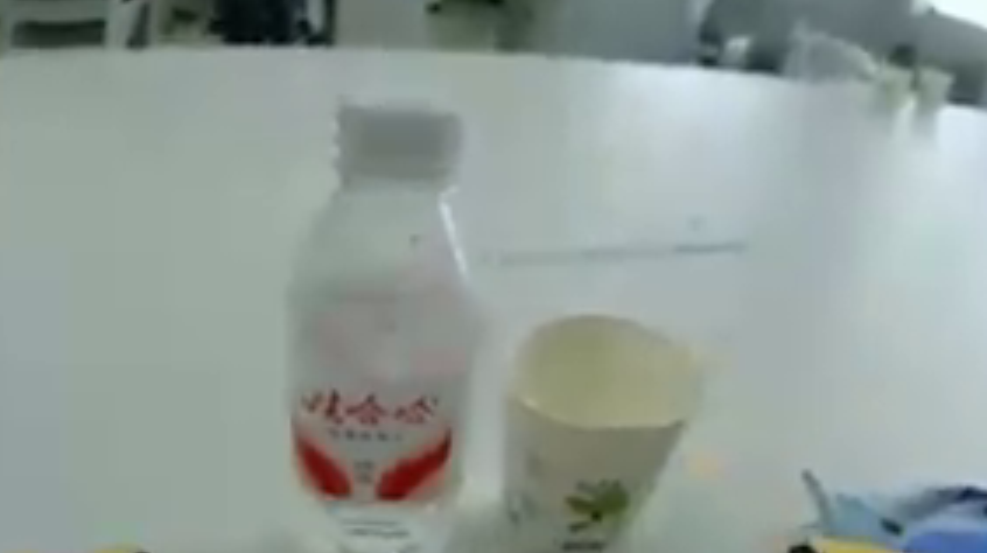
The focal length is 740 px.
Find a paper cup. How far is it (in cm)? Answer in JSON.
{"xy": [596, 432], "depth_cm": 22.4}
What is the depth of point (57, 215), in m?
0.483
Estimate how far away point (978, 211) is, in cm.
71.8
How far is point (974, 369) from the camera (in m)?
0.416
